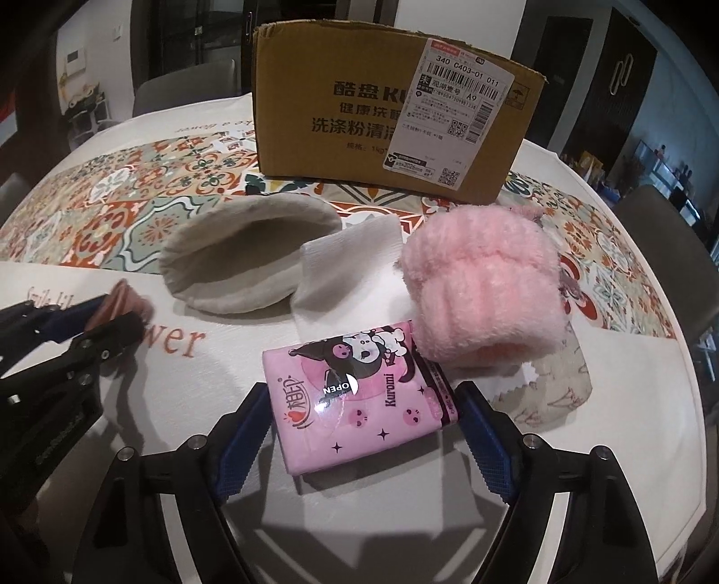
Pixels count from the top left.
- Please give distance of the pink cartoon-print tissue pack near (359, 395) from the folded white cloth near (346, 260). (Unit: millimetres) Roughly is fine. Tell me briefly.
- Somewhere around 75 mm.
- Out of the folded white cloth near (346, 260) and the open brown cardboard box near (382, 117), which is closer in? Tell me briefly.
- Looks like the folded white cloth.
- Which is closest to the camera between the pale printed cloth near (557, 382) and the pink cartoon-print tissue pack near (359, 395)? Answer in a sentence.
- The pink cartoon-print tissue pack is nearer the lens.
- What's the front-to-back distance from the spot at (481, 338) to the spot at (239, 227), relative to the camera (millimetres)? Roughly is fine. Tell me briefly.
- Roughly 35 mm farther from the camera.
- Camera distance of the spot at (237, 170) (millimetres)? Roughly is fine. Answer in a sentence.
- Its depth is about 238 mm.
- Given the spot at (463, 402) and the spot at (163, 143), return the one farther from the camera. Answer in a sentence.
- I think the spot at (163, 143).
